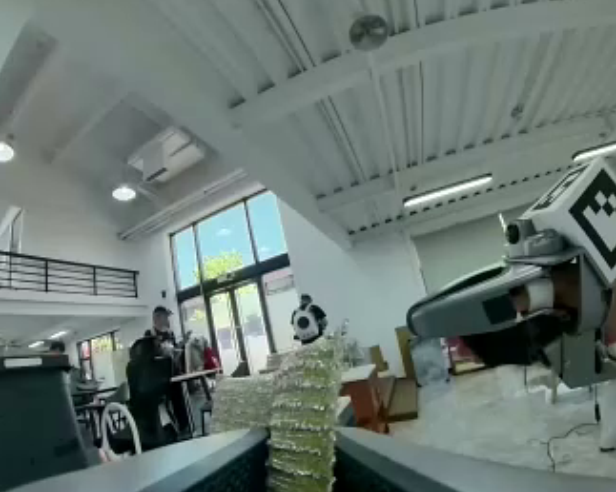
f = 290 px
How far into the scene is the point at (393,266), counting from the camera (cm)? about 505.2 centimetres
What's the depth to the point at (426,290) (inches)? about 188.8 inches
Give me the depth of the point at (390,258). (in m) about 5.102 metres
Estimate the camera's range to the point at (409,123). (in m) about 2.607 metres
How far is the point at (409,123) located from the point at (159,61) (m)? about 2.161 metres
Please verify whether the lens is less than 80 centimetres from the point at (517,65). no
